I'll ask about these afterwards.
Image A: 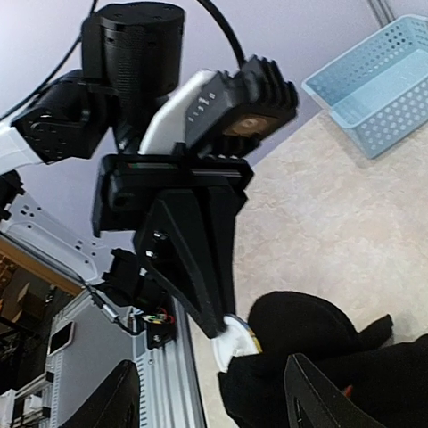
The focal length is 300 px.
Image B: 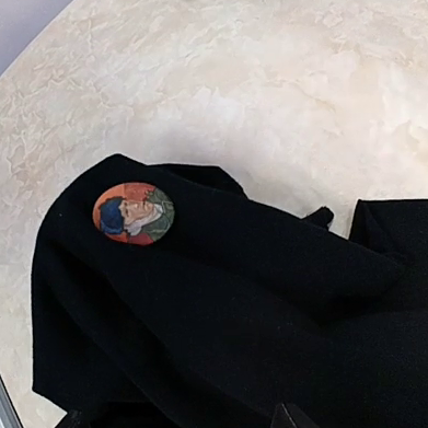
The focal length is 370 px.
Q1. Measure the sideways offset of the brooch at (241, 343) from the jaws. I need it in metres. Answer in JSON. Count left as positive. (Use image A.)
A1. {"left_m": -0.016}

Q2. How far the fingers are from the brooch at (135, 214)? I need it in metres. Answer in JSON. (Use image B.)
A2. {"value_m": 0.116}

